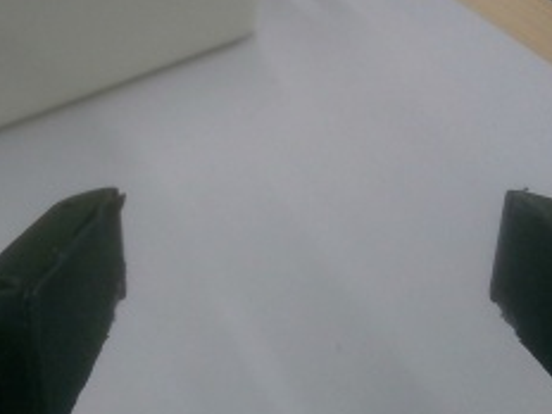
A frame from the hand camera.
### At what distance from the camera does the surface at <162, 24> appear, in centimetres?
28 centimetres

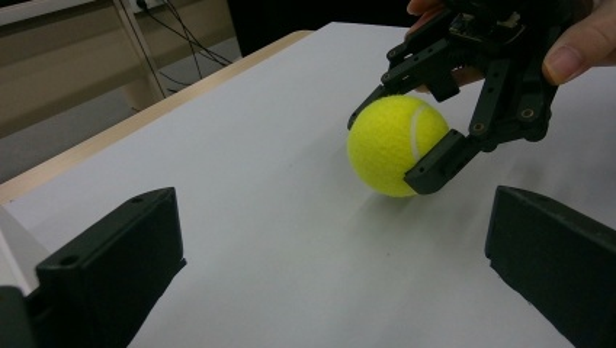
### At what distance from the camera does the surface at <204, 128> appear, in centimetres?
40 centimetres

